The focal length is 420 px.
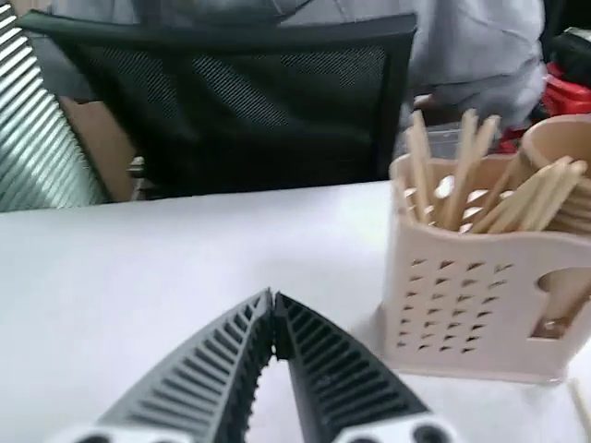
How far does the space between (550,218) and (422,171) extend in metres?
0.080

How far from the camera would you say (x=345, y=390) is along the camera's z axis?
9.1 cm

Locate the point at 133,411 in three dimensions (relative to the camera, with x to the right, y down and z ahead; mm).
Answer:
(-32, 37, 82)

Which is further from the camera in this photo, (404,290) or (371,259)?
(371,259)

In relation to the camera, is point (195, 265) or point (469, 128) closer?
point (469, 128)

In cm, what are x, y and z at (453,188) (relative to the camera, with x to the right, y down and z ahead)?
(10.8, -2.4, 28.6)

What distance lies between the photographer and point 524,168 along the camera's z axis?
25.0 centimetres

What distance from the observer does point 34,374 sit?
1.205ft

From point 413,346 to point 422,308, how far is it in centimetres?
4.7

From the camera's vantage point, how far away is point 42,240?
504mm

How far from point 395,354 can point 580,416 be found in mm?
142

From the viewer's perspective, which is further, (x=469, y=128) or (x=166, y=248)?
(x=166, y=248)

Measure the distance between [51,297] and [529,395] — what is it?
0.454 meters

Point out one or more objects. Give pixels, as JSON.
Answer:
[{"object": "black mesh chair", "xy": [230, 101]}]

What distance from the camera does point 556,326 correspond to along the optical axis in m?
0.300

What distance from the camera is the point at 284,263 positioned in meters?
0.452

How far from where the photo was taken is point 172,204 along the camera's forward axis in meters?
0.540

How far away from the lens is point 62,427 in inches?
12.97
